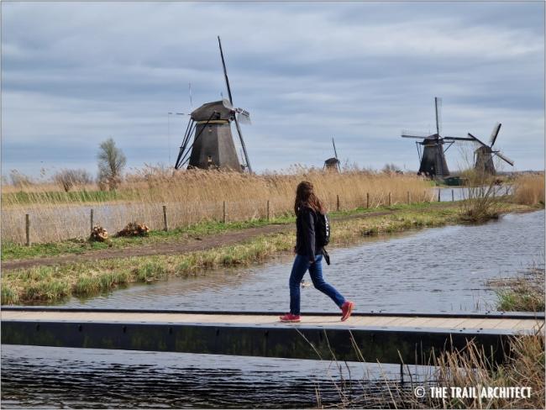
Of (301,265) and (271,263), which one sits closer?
(301,265)

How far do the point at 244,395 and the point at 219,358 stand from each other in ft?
5.80

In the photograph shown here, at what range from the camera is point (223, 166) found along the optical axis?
41.2 m

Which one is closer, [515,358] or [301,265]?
[515,358]

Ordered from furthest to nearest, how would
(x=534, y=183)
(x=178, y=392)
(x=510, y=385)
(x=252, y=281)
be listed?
(x=534, y=183) > (x=252, y=281) > (x=178, y=392) > (x=510, y=385)

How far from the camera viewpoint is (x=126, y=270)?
1586cm

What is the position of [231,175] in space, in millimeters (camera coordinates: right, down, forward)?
(-1475, -1058, 27156)

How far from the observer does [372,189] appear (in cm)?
3606

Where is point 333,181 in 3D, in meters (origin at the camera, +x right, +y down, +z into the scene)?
(2.63, -1.03, 33.06)

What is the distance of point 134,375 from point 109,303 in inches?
172

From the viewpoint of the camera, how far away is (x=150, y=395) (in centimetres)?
825

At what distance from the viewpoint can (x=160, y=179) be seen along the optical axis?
957 inches

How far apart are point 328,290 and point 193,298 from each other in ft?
17.8

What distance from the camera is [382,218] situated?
30.6 meters

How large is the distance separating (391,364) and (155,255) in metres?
10.3

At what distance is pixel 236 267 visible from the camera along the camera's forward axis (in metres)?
18.1

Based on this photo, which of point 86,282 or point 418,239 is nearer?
point 86,282

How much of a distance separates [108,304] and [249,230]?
11110 millimetres

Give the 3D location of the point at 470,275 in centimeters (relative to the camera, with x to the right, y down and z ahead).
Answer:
(414, 147, 1603)

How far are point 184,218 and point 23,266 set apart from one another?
8354 millimetres

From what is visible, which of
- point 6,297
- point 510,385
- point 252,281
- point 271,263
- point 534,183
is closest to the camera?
point 510,385

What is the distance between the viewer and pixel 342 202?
33094 mm

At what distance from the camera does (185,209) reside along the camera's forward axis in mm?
24016
